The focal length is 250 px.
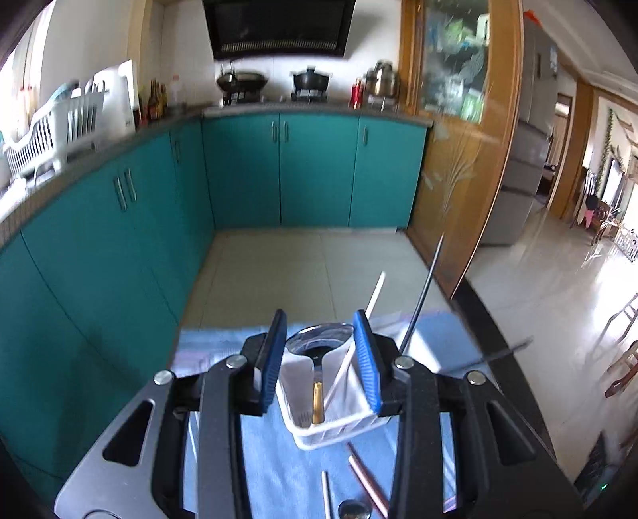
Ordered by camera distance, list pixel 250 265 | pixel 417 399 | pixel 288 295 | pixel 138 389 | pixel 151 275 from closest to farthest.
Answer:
pixel 417 399 → pixel 138 389 → pixel 151 275 → pixel 288 295 → pixel 250 265

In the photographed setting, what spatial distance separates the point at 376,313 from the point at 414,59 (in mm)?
1678

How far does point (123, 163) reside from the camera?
0.50 m

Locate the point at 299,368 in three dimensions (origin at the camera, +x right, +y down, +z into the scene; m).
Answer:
(-0.019, 0.109, 0.214)

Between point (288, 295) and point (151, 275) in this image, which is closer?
point (151, 275)

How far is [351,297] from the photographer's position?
1163mm

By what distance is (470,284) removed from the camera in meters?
1.25

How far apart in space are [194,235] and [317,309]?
70.4 centimetres

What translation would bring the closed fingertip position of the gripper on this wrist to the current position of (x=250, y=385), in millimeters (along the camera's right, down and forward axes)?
(-21, 7, -63)

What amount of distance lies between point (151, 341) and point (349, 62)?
1.96m

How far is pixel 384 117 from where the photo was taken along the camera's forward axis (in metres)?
1.16

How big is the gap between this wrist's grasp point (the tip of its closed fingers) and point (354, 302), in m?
1.04

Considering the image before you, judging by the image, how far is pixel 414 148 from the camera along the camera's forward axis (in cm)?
128.4

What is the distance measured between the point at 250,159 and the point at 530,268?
85.17 inches

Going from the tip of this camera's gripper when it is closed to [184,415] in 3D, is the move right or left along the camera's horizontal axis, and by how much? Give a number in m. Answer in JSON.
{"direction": "left", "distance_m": 0.043}

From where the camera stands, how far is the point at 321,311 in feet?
3.55

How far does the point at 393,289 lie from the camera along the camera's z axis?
4.004ft

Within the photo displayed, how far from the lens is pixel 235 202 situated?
4.529 feet

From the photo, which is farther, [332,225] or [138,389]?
[332,225]

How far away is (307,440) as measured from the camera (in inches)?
8.96

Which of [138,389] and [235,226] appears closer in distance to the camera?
[138,389]

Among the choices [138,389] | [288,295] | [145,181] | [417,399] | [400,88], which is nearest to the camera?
[417,399]

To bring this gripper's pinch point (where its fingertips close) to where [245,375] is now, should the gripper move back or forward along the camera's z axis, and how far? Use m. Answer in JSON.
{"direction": "back", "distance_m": 0.060}

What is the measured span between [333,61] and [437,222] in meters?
1.30

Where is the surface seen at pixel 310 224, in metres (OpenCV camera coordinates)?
(-0.058, -0.181, 1.544)

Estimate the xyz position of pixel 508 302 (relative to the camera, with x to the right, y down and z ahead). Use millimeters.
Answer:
(1147, 293, 1143)

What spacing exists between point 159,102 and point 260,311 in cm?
134.5
